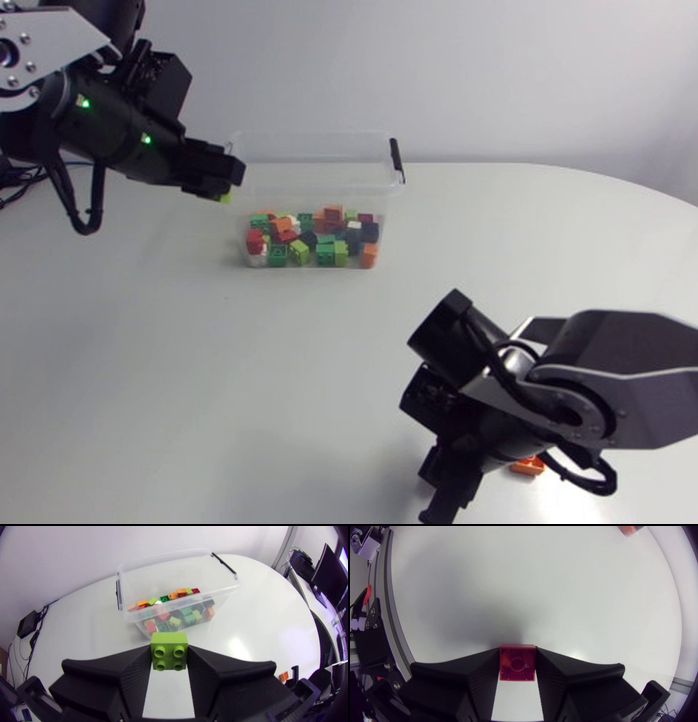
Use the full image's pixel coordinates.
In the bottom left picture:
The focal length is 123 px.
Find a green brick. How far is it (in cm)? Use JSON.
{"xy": [169, 652], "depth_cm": 9.9}
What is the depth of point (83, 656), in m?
0.326
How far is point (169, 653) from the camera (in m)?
0.100
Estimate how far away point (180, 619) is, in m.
0.313
